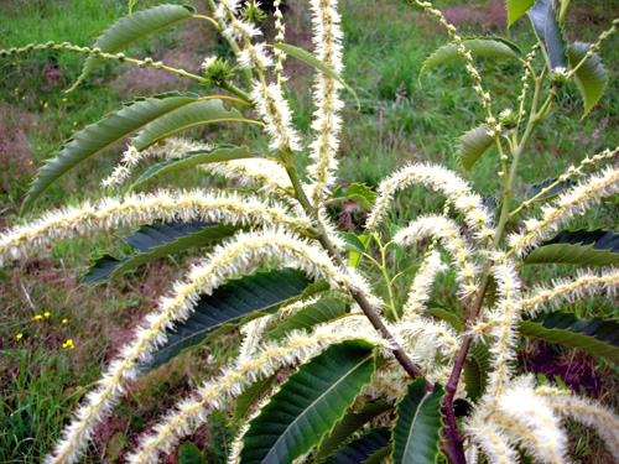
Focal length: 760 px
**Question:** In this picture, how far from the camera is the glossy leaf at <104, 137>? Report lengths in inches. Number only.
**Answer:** 21.7

